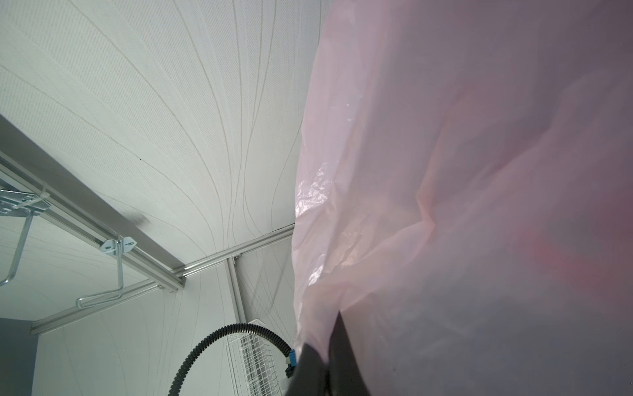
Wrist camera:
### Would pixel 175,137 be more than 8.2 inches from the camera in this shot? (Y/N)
Y

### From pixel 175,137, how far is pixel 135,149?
around 2.8 inches

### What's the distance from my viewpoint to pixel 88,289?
around 24.7 inches

